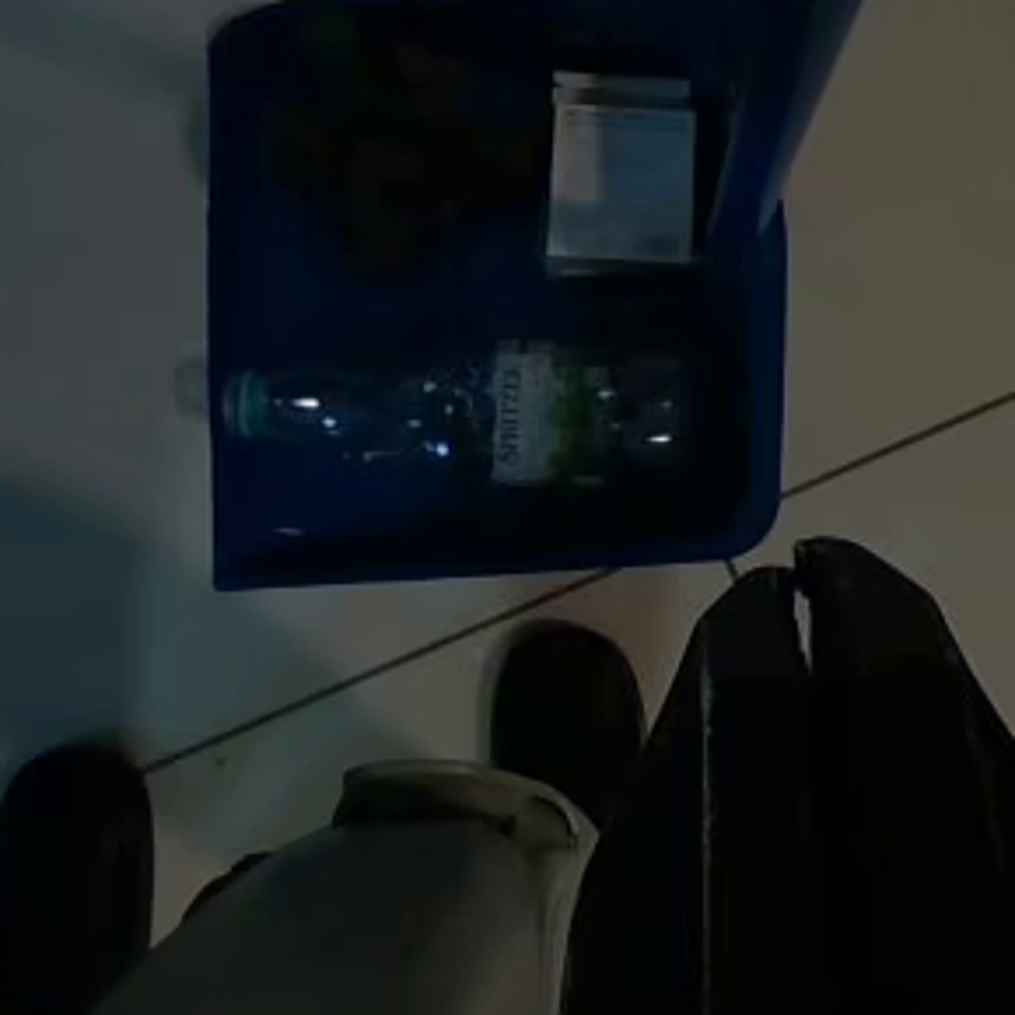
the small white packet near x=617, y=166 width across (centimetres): 6.6
